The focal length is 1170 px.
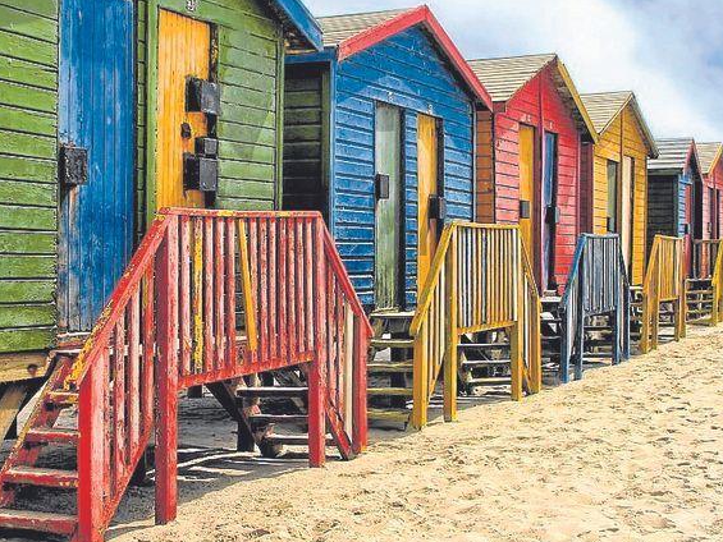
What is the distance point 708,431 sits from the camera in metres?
10.8

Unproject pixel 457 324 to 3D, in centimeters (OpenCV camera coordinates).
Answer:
(94, 52, 1175)

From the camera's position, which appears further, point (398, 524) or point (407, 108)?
point (407, 108)

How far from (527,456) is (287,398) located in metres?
2.29

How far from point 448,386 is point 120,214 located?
4.51m

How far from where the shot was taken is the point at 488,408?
1278cm

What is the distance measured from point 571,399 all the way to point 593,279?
310 cm

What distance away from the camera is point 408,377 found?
40.6 ft

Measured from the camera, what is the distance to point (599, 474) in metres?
8.95

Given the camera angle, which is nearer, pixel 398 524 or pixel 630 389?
pixel 398 524

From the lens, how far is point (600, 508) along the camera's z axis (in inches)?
310

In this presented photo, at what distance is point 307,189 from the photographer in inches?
468

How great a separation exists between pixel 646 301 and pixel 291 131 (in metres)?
9.06

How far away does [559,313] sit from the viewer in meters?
15.2

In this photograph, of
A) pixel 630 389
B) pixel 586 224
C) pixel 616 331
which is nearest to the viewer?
pixel 630 389

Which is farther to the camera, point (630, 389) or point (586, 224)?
point (586, 224)

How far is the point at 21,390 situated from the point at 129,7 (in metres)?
2.94

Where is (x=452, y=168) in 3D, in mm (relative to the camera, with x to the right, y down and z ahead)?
(1143, -1313, 14997)

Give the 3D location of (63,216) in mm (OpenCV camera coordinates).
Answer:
(-2027, -368, 7818)

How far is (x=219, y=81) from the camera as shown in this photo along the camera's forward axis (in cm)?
965

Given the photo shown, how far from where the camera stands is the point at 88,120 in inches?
318

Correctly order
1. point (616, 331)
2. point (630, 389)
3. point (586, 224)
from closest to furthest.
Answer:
1. point (630, 389)
2. point (616, 331)
3. point (586, 224)

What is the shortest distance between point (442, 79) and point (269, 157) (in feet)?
15.9
